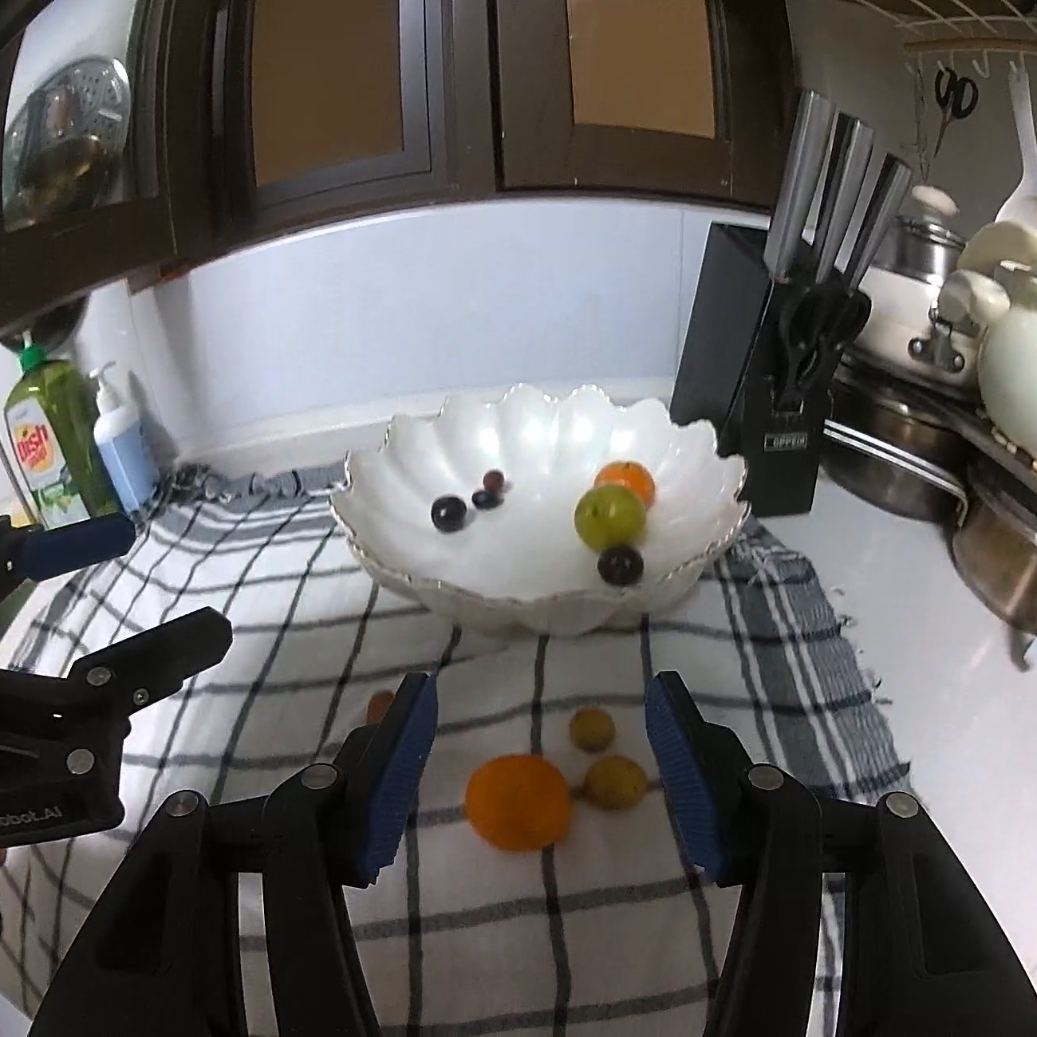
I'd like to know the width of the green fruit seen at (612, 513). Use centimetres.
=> 4.7 centimetres
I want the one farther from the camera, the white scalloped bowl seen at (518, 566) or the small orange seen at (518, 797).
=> The white scalloped bowl
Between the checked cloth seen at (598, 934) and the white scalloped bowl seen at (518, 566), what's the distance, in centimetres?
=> 23.8 centimetres
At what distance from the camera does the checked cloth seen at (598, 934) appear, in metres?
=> 0.156 metres
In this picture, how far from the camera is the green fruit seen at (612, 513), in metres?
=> 0.317 metres
